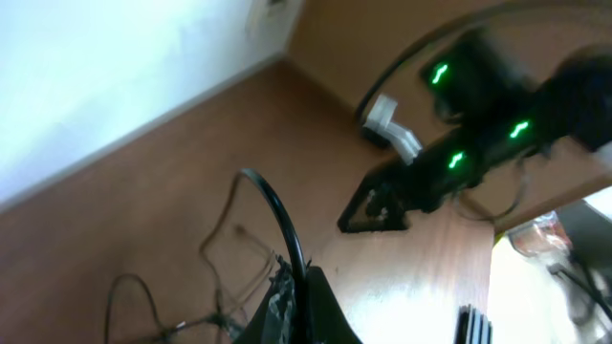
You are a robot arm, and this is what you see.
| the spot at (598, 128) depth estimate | 0.226 metres |
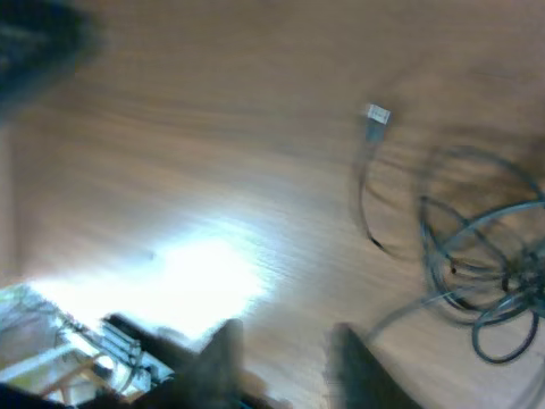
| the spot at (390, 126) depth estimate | 0.327 metres |
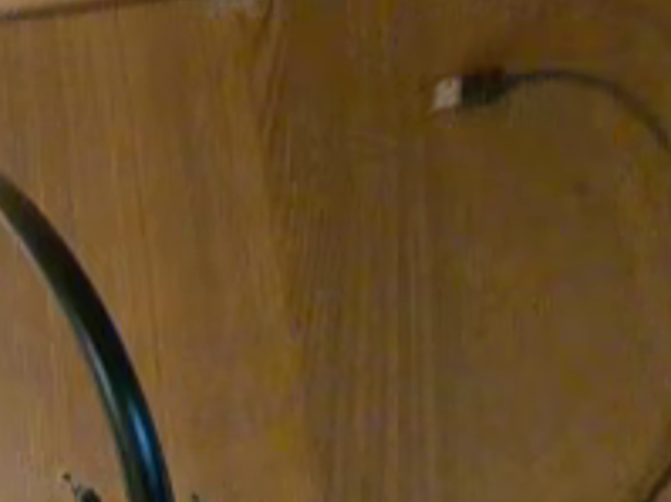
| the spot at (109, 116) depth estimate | 0.475 metres |
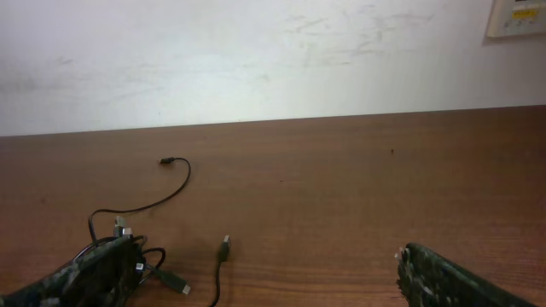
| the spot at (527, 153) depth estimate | 0.422 metres |
